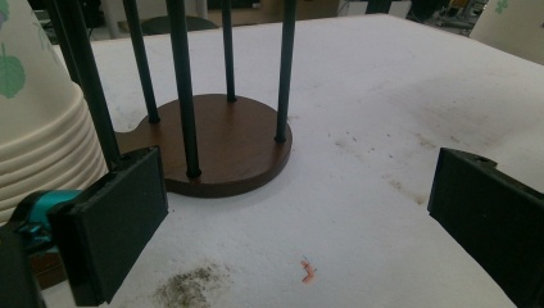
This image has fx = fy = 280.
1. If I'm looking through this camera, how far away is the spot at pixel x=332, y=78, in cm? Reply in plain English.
The camera depth at the spot at pixel x=332, y=78 is 31.2 centimeters.
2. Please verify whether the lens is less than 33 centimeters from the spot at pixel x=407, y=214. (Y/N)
Y
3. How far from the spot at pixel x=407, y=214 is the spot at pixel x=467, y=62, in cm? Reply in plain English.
From the spot at pixel x=467, y=62 to the spot at pixel x=407, y=214 it is 36.8 centimeters.
